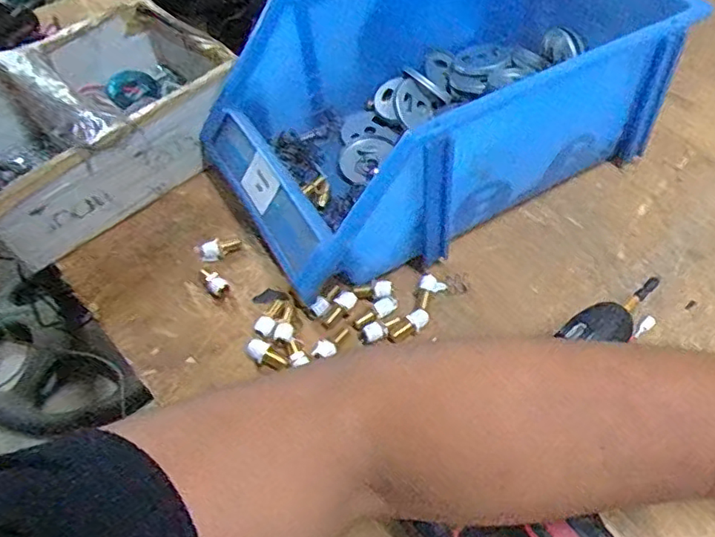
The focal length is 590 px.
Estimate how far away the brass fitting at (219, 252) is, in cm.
43.8
